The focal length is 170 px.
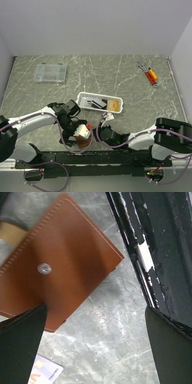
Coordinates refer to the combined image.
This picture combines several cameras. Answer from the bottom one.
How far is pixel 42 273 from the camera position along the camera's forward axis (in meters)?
0.14

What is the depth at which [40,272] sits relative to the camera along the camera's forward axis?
0.14m

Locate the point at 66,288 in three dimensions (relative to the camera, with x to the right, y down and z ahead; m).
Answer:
(-0.025, 0.000, 0.147)

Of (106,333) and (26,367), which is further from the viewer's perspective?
(106,333)

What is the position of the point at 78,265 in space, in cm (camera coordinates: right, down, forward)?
(-1.4, -1.9, 14.1)

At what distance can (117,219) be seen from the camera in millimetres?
164

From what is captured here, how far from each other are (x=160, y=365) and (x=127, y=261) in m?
0.10

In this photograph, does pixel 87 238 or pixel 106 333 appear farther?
pixel 106 333

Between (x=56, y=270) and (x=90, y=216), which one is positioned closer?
(x=56, y=270)

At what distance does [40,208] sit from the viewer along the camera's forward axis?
15.5 centimetres

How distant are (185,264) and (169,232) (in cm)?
3.9

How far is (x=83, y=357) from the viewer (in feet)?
0.67

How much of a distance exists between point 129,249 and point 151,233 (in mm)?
27

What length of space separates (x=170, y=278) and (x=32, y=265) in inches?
5.51

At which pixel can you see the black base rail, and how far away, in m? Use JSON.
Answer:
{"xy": [173, 252], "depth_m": 0.176}

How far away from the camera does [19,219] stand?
0.16 m

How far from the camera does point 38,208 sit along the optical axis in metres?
0.15

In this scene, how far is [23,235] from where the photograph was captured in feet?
0.48
